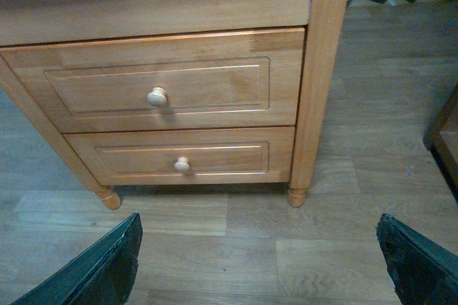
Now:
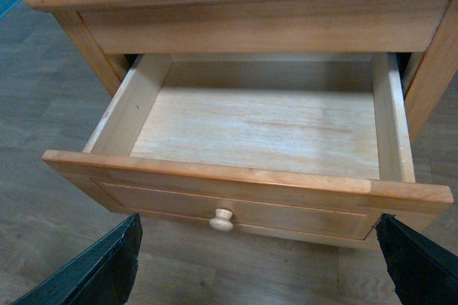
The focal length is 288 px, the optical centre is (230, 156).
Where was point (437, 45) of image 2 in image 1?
[315, 16]
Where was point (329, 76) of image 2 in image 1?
hidden
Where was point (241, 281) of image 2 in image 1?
[177, 299]
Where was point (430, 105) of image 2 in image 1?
[326, 80]
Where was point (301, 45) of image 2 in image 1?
[196, 21]
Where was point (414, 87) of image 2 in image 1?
[307, 61]
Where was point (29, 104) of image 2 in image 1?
out of view
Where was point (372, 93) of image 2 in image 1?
hidden
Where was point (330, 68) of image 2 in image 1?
hidden
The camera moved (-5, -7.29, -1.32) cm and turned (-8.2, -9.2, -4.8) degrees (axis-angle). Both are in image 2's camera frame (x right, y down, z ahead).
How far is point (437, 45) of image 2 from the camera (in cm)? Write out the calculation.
In image 1: (315, 16)
Lens distortion: small
With the camera's turn undone = (315, 16) rotated by (8.2, 9.2, 4.8) degrees = (394, -41)
Parallax in y = -41 - 45 = -86 px
Pixels from centre = -41 - 156 = -197 px
Depth = (focal length × move down - pixels from centre × move ahead) / parallax = (288 × (-7.29) - (-197) × (-1.32)) / (-86) = (-2099.52 - 260.04) / (-86) = -2359.56 / (-86) = 27.4 cm
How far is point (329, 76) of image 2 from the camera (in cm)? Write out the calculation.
In image 1: hidden, so can't triangulate
Estimated depth ≈ 43.6 cm
